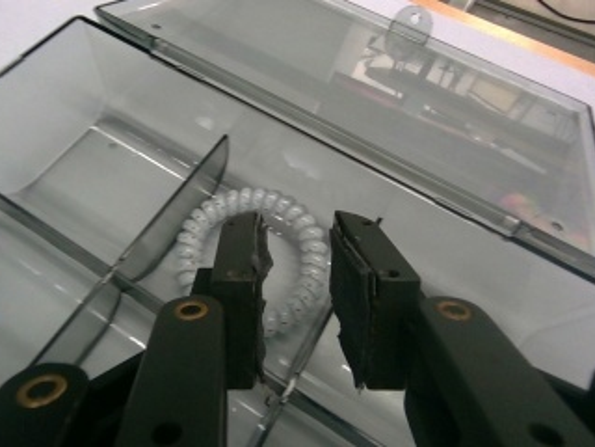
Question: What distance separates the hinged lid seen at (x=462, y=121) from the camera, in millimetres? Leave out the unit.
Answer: 194

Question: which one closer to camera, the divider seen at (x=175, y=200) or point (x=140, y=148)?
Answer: divider seen at (x=175, y=200)

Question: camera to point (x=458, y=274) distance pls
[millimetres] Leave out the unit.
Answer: 142

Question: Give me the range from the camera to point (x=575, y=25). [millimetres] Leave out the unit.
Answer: 1535

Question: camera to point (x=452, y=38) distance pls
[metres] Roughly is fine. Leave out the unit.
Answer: 0.22

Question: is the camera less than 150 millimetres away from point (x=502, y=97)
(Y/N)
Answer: N

